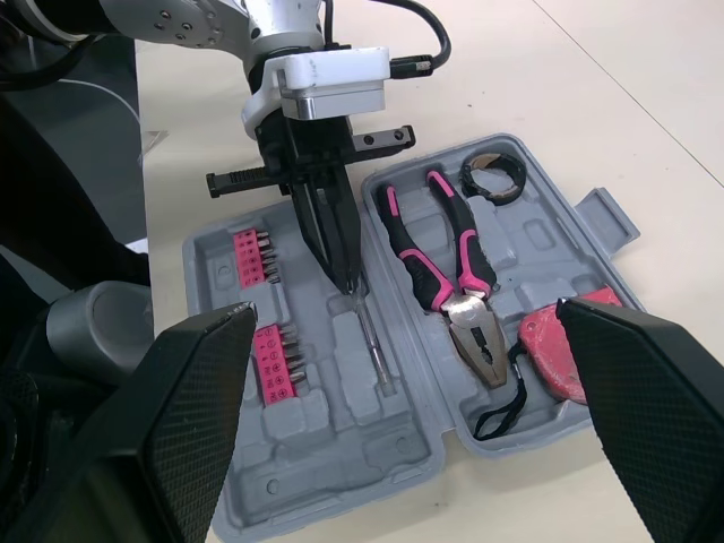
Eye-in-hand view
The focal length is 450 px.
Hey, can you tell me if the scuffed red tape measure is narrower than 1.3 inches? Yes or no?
Yes

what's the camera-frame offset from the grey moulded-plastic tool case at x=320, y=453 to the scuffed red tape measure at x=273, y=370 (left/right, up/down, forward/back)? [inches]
Left: 1.1 inches; up: 1.5 inches; forward: 0.7 inches

